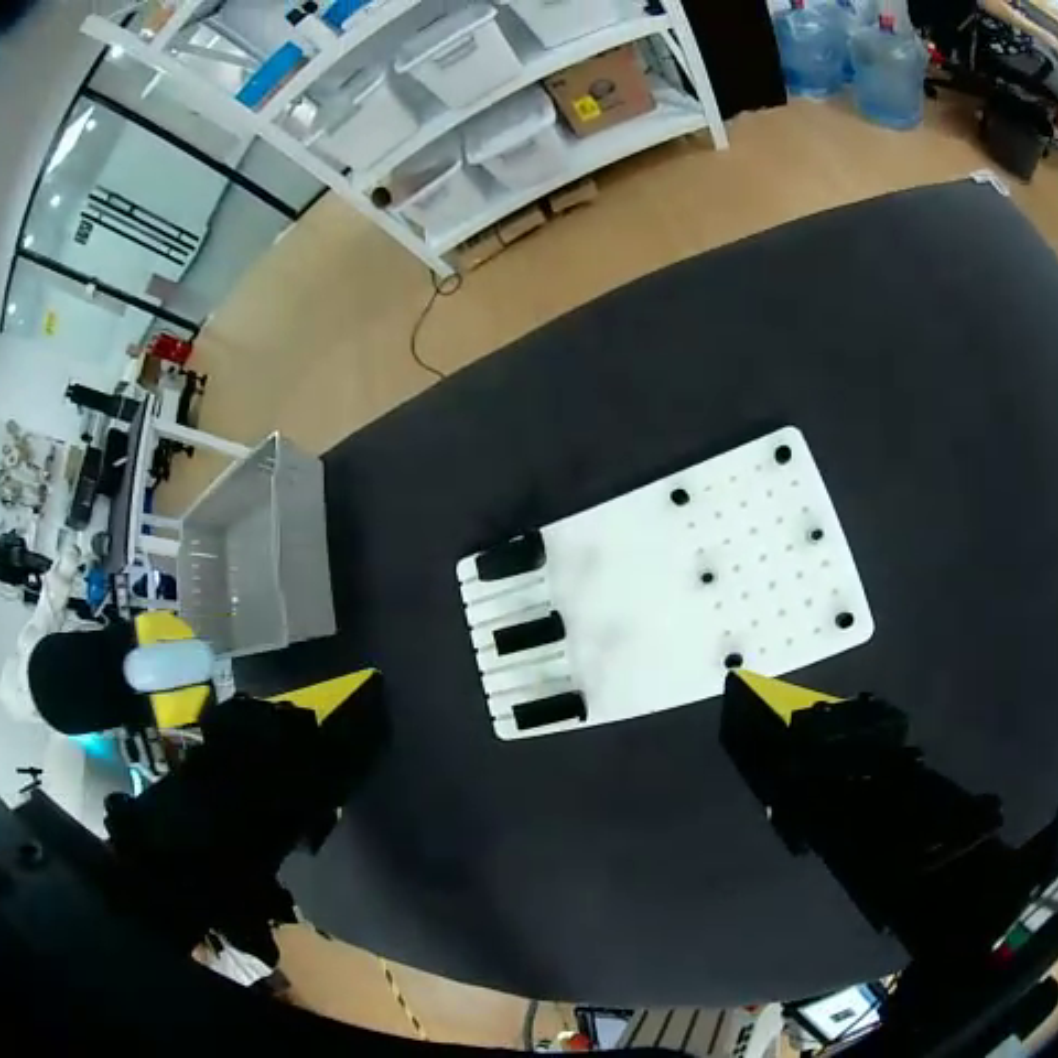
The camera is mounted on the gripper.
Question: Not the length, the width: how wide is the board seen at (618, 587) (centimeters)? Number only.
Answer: 15.8

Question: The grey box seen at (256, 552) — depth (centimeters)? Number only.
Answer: 56.9

